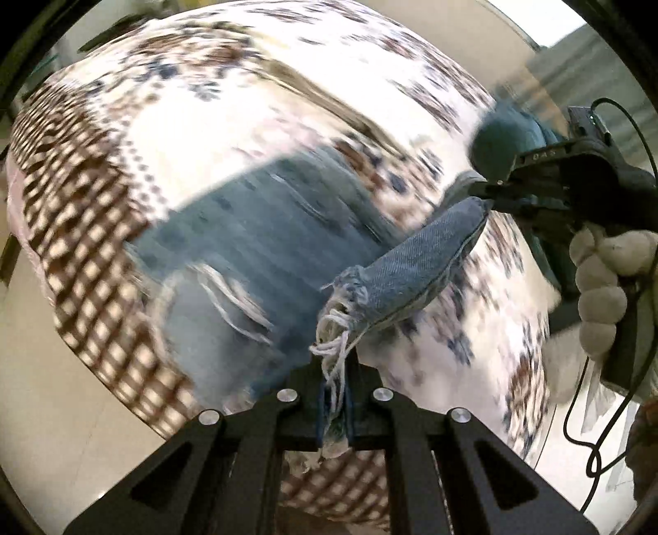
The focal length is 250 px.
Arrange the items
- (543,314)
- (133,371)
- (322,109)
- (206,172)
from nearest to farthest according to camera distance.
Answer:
(133,371), (206,172), (322,109), (543,314)

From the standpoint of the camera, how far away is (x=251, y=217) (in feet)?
0.778

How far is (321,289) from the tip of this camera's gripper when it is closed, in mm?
119

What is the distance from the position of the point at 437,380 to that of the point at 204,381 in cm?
28.4

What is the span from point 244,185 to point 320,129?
0.518ft

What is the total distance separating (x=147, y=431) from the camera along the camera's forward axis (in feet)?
0.498

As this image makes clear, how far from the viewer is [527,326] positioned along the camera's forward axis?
1.409ft

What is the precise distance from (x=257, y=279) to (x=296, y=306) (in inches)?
1.75

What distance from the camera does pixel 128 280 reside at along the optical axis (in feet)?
0.572

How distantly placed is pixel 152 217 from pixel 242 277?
0.116m

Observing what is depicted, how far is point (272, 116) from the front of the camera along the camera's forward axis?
29.2 cm

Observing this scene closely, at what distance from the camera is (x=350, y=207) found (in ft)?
0.972

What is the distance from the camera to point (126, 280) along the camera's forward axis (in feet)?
0.570

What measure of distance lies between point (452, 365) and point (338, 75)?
1.674 feet

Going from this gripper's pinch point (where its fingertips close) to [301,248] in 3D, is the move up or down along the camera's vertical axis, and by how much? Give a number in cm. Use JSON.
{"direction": "up", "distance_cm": 6.5}

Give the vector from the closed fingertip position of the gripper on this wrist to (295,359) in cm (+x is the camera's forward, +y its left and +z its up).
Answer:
(8.9, 3.1, -3.9)

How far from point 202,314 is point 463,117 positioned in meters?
0.797

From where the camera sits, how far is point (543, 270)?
0.521 meters

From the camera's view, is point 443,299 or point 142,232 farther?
point 443,299

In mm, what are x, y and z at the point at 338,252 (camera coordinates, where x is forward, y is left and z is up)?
(273, -9, 28)

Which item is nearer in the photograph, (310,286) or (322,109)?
(310,286)

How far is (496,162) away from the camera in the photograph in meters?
0.482

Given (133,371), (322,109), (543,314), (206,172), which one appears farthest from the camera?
(543,314)

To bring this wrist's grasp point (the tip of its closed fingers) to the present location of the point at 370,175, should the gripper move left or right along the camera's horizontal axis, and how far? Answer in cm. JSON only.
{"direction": "right", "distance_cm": 5.8}

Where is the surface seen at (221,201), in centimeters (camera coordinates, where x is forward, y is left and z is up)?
(22.9, 11.0, 7.7)

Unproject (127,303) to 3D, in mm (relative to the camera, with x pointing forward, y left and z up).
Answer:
(170, 182, -23)

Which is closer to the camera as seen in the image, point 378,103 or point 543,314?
point 378,103
